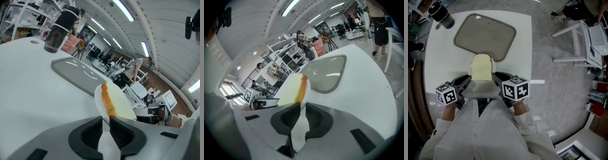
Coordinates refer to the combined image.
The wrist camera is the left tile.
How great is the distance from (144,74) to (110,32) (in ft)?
14.10

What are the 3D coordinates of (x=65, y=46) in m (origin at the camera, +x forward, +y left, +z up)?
(1.620, 1.084, 1.058)

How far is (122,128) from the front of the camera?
6.1 centimetres

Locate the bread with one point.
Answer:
(108,101)

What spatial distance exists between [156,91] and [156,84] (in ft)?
2.41

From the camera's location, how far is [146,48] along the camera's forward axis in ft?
6.69

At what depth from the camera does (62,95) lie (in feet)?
0.49

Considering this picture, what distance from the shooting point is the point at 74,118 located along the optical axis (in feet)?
0.39

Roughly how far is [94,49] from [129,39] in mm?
2971

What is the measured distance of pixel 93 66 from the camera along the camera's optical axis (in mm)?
3720

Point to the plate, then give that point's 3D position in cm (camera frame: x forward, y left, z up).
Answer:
(79, 74), at (28.2, 10.2, 2.6)

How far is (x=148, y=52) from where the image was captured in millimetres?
2576

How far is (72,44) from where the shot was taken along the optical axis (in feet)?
5.88

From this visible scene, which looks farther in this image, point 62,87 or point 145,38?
point 145,38

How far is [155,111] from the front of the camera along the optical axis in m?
0.12

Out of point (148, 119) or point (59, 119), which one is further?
point (148, 119)

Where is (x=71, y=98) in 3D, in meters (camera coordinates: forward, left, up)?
(0.162, 0.085, -0.053)

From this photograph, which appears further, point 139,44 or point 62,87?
point 139,44

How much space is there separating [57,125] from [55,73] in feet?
0.56
